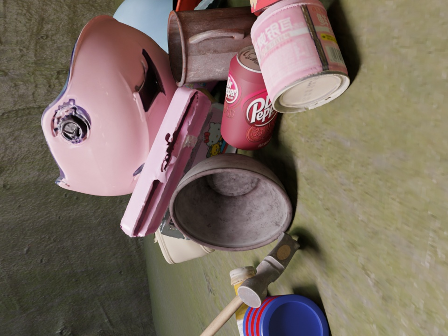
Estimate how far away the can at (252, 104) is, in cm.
49.2
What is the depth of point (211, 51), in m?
0.468
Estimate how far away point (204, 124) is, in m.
0.665
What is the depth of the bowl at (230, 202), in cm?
53.1
